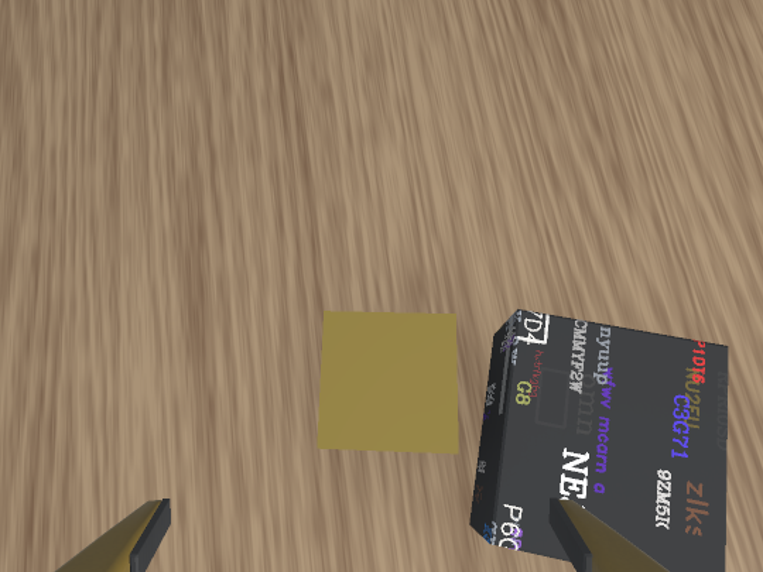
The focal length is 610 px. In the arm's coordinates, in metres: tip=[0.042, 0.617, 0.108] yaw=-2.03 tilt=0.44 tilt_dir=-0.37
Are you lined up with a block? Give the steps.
Block: at (389, 382)
Spot straight below the gripper: (371, 483)
Gap right in the picture: about 0.008 m
Gap up in the picture: about 0.034 m
Picture right, in the arm's axes = (cos(yaw), sin(yaw)) = (cos(-2.03), sin(-2.03)) = (-0.443, -0.896)
Picture up, in the arm's axes = (-sin(yaw), cos(yaw)) = (0.896, -0.443)
Move = gap right * picture right + gap up * picture up = 0.008 * (-0.443, -0.896) + 0.034 * (0.896, -0.443) = (0.027, -0.022) m
Target = tip + move = (0.042, 0.617) + (0.027, -0.022) = (0.069, 0.595) m
Length of the move = sqrt(0.027^2 + (-0.022)^2) = 0.035 m
Lined up (within 0.02 m)? 0.035 >= 0.02, so no
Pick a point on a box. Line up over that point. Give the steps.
Box: at (606, 441)
Spot straight below the gripper: (371, 483)
Gap right in the picture: about 0.073 m
Gap up in the picture: about 0.015 m
Picture right, in the arm's axes = (cos(yaw), sin(yaw)) = (cos(-2.03), sin(-2.03)) = (-0.443, -0.896)
Picture up, in the arm's axes = (-sin(yaw), cos(yaw)) = (0.896, -0.443)
Move = gap right * picture right + gap up * picture up = 0.073 * (-0.443, -0.896) + 0.015 * (0.896, -0.443) = (-0.019, -0.072) m
Target = tip + move = (0.042, 0.617) + (-0.019, -0.072) = (0.023, 0.545) m
Length of the move = sqrt((-0.019)^2 + (-0.072)^2) = 0.074 m
Lined up already (within 0.02 m)? 0.074 >= 0.02, so no
